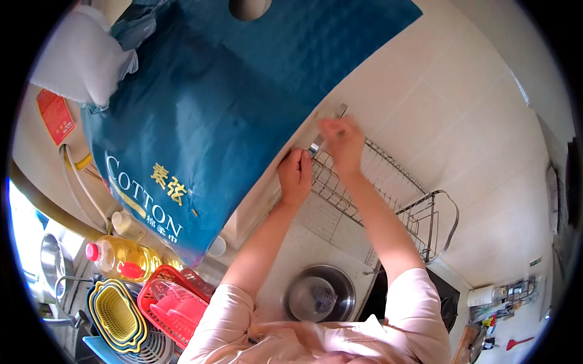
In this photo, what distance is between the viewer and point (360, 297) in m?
0.555

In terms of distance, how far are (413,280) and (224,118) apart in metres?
0.315

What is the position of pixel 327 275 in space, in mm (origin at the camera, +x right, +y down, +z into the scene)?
(100, 281, 530)

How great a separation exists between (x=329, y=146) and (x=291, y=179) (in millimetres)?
88

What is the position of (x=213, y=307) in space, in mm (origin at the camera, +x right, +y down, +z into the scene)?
(-135, 201, 236)

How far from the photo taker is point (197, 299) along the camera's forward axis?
0.302 metres

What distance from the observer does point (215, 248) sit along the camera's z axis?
0.453m

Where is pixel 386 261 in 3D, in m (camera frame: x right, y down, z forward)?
(0.163, 0.137, 0.286)

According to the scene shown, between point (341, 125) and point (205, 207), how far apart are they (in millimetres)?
281

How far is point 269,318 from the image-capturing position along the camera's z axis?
448 mm

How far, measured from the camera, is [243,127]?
0.210 feet

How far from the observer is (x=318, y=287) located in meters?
0.486

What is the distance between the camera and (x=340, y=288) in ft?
1.687

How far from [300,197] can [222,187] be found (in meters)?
0.267

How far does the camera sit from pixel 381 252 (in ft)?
0.952

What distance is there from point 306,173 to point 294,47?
0.887 ft

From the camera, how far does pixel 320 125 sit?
33.1 cm
